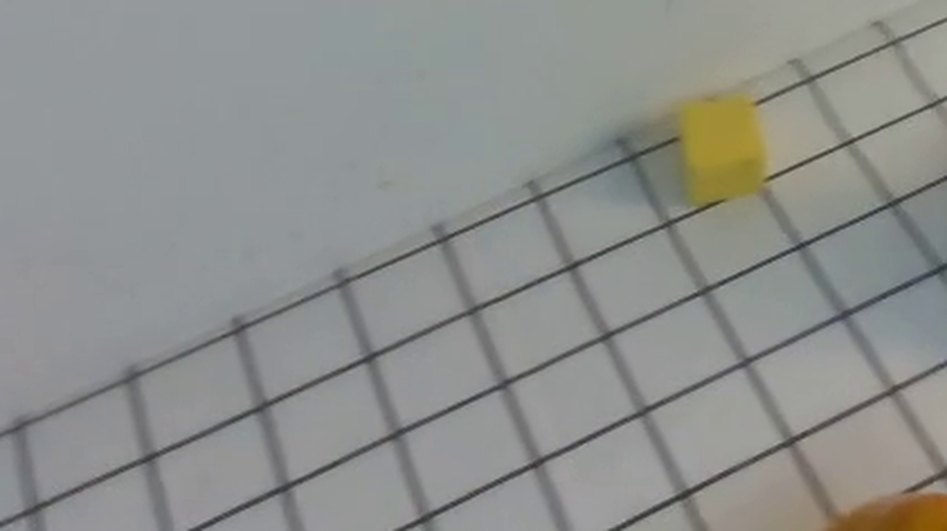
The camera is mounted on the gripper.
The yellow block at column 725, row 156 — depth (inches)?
It's about 25.4 in away.
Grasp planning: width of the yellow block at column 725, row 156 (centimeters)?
3.7 cm, roughly.
